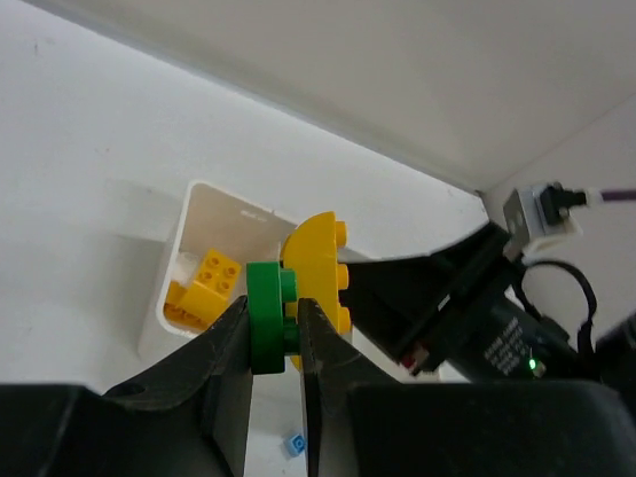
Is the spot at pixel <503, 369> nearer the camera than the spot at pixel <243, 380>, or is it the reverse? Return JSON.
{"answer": "spot at pixel <243, 380>"}
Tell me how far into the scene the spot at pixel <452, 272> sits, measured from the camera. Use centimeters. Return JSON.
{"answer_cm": 26.7}
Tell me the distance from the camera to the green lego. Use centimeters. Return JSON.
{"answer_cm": 12.8}
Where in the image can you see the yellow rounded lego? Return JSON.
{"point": [321, 273]}
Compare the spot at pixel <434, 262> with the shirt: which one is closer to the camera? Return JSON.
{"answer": null}
